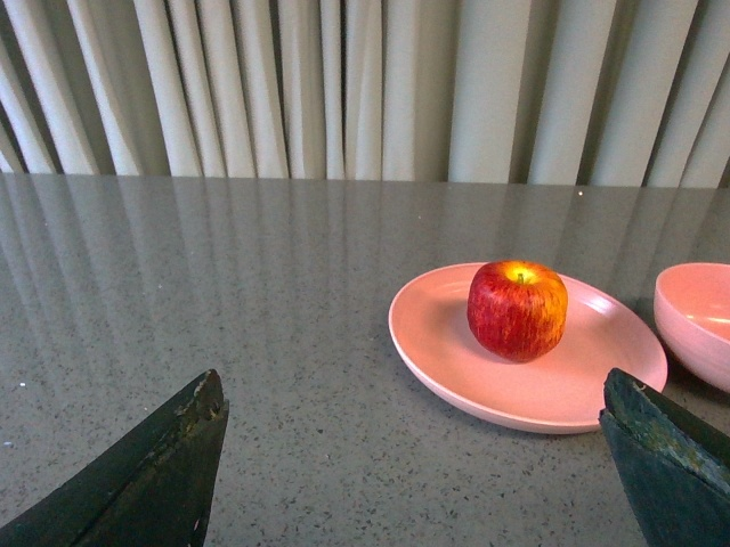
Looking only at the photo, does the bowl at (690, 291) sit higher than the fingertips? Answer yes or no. Yes.
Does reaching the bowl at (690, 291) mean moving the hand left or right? Going by the photo, right.
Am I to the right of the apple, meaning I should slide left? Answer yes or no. no
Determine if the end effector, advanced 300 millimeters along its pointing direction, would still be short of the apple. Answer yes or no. no
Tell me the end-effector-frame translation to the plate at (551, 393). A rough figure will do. The gripper should go 119 millimeters to the right, 153 millimeters down and 152 millimeters forward.
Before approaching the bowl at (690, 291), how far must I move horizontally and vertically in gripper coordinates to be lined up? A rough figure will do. The alignment correction needed for the bowl at (690, 291) in the tool frame is 260 millimeters to the right and 124 millimeters down.
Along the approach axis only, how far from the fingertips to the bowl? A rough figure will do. Estimated 239 millimeters.
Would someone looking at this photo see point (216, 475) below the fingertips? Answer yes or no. Yes.
